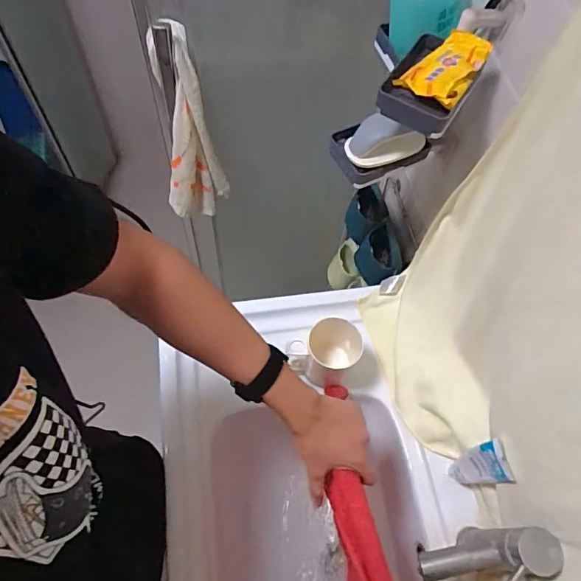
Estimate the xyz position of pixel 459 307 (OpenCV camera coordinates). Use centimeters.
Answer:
(23.9, 2.4, 65.2)

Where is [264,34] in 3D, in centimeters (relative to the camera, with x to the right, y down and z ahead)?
(-5.2, -50.7, 91.3)

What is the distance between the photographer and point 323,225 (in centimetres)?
110.5

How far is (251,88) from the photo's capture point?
101.2 cm

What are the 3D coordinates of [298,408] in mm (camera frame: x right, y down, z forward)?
(9, 130, 511)

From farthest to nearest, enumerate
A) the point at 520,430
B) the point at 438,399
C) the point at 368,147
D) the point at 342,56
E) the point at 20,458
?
the point at 342,56, the point at 438,399, the point at 368,147, the point at 520,430, the point at 20,458

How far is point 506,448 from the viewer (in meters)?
0.52

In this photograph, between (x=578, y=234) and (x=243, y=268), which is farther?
(x=243, y=268)

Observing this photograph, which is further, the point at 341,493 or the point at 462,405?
the point at 462,405

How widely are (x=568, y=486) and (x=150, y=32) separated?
779 millimetres

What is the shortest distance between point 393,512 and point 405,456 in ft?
0.27

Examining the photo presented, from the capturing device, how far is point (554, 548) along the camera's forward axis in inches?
18.85

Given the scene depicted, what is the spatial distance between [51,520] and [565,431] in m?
0.43

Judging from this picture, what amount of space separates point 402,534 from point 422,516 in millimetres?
38

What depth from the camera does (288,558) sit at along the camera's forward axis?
2.419ft

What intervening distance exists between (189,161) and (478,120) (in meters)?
0.49

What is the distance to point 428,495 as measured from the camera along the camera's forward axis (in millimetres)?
676

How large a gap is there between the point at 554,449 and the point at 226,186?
71.3 cm

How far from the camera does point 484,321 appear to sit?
597 mm

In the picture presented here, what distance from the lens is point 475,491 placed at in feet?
2.16

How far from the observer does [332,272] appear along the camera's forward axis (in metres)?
1.13

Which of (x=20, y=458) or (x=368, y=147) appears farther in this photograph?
(x=368, y=147)

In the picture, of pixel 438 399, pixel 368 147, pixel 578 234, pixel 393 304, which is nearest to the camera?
pixel 578 234
